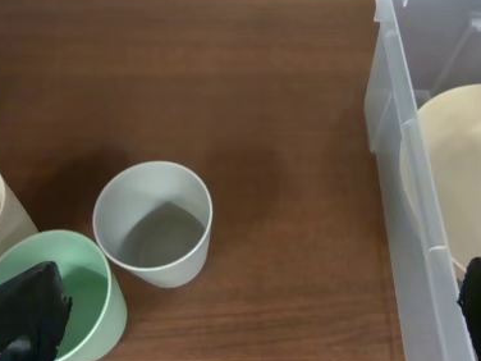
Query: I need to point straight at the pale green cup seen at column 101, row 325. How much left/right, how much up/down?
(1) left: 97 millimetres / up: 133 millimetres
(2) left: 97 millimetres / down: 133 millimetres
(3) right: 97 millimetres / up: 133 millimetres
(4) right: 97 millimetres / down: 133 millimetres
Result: (2)
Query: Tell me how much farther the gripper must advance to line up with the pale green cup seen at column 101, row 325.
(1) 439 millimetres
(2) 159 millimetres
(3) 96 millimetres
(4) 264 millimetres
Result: (3)
